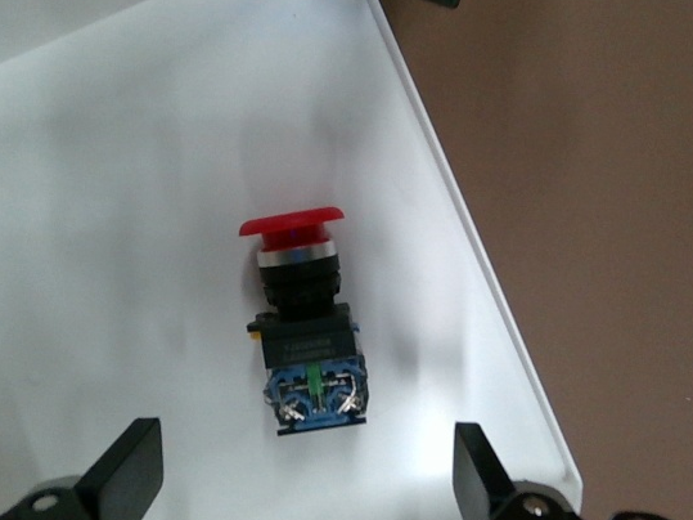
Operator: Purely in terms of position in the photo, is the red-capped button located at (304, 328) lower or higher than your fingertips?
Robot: higher
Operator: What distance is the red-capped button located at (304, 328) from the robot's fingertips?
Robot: about 0.037 meters
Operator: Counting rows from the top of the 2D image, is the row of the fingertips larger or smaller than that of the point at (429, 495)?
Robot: smaller
